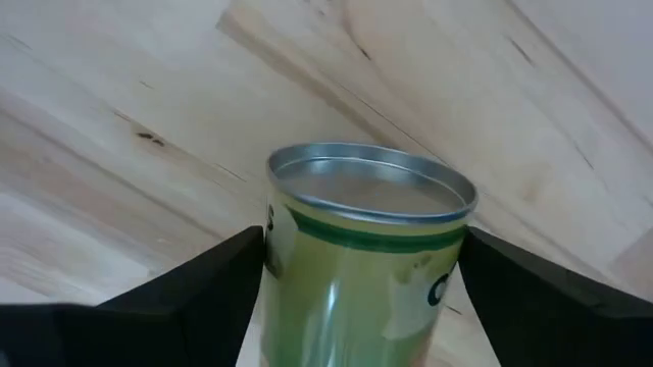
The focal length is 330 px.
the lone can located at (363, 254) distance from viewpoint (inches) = 3.2
